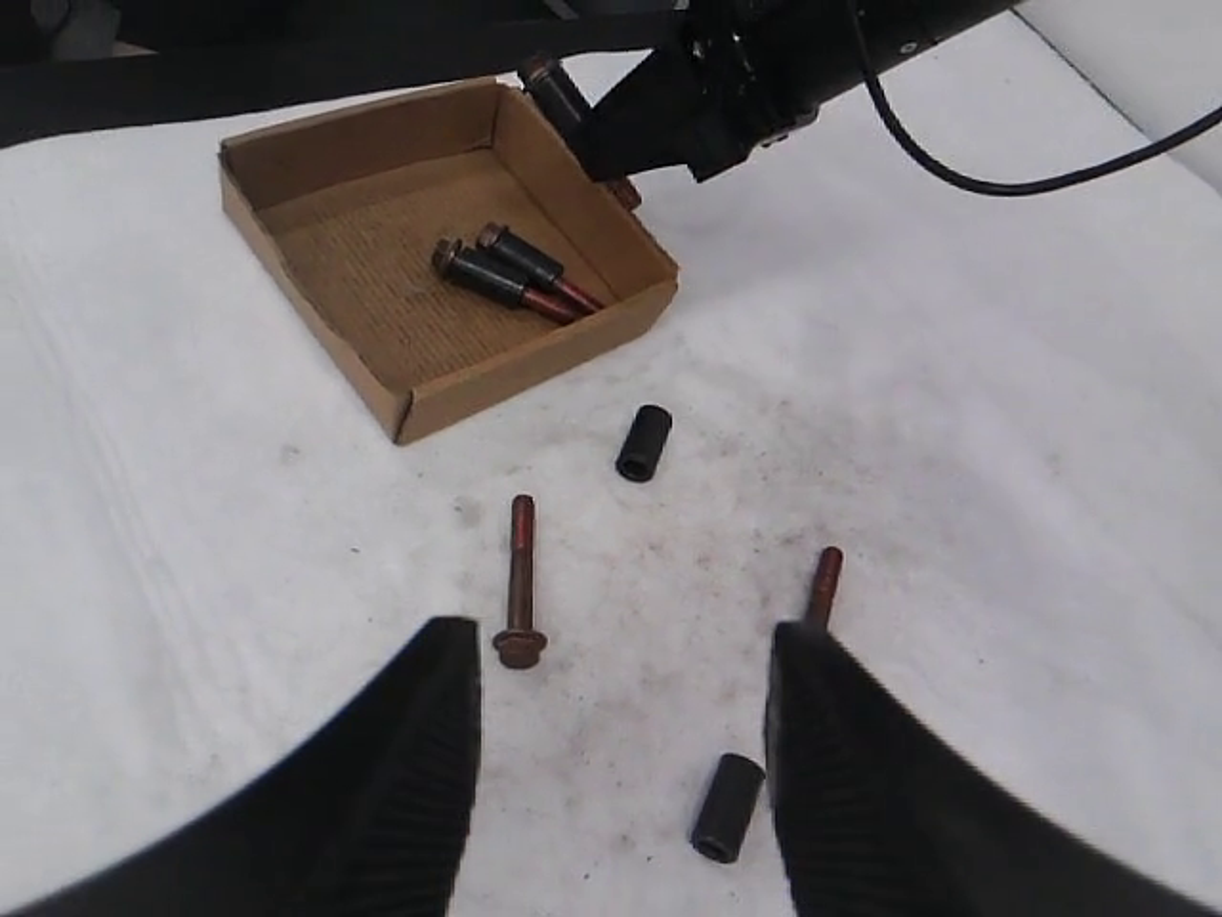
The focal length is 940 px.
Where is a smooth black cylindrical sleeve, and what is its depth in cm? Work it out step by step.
Location: (728, 810)
Opposite edges: (705, 800), (751, 817)
Size in the image = √((751 - 705)² + (817 - 800)²) = 49 px
Real size ≈ 1.7 cm
Distance = focal length × real size / size in the image = 940 × 1.7 / 49 = 32.6 cm
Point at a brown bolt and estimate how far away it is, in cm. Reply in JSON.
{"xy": [520, 644], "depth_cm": 35.2}
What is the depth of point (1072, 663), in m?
0.443
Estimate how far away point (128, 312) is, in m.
0.398
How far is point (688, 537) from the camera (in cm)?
41.8
